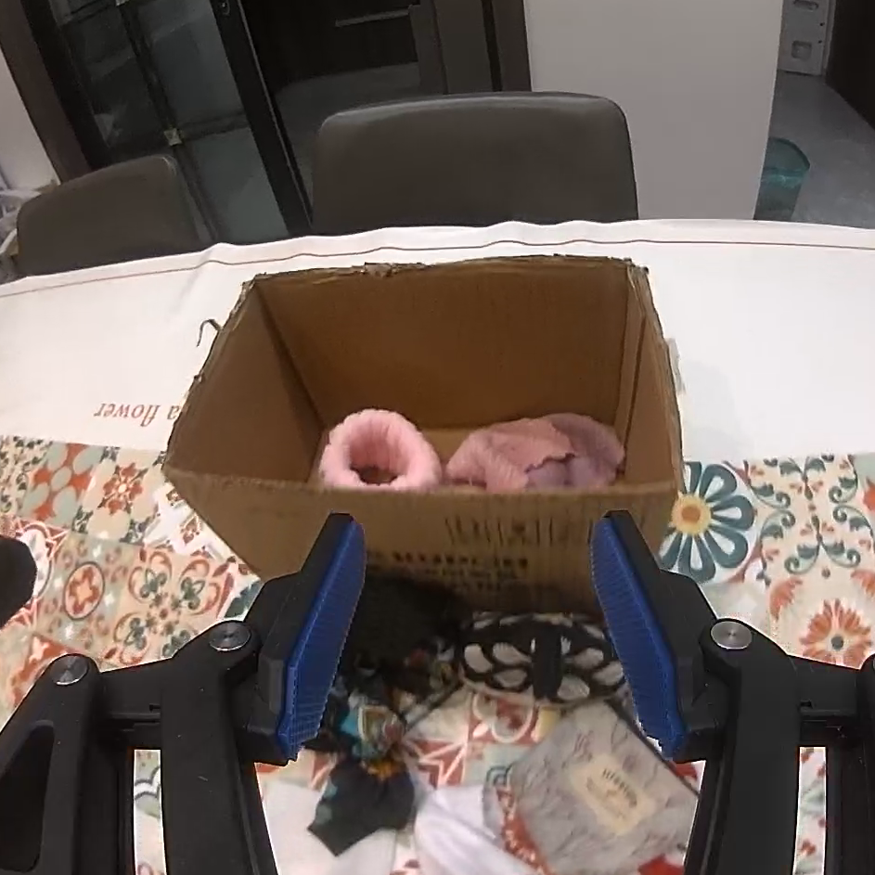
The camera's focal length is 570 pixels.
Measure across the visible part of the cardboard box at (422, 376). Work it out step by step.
Actual size ≈ 17.0 cm
Edge pixels: (420, 578), (424, 266)
Size in the image = √((424 − 420)² + (578 − 266)²) = 312 px
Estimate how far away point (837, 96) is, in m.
2.496
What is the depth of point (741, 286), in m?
0.494
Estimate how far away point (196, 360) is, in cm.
51.6
